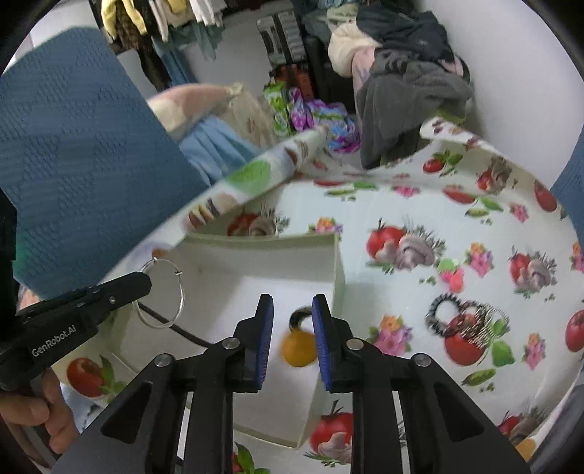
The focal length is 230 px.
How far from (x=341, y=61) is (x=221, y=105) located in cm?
77.7

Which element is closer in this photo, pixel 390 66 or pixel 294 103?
pixel 390 66

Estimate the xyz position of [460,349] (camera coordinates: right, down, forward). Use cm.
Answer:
(20.1, 12.4, 18.5)

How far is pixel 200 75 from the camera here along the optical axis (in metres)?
1.709

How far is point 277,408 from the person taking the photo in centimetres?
20.4

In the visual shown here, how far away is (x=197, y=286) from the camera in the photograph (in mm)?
333

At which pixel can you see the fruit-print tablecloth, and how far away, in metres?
[400, 204], 0.319 metres

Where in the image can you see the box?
[339,270]

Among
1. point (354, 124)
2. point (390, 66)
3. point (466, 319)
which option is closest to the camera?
point (466, 319)

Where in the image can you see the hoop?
[181,295]

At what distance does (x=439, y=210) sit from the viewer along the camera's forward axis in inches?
11.61

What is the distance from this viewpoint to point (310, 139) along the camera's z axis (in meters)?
0.520

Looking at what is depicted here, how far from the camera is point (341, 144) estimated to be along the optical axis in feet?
3.561

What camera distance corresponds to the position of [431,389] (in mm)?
49

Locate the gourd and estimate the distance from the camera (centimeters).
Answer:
(298, 348), 23.2 centimeters

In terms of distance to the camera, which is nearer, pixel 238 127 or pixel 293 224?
pixel 293 224

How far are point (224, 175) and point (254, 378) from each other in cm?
48.4

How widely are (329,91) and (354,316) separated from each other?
1.426 meters

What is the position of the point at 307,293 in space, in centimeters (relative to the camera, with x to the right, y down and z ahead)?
(2.2, 6.3, 27.9)

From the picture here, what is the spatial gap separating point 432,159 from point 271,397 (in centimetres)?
65.9

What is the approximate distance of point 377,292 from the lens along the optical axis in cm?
25.6
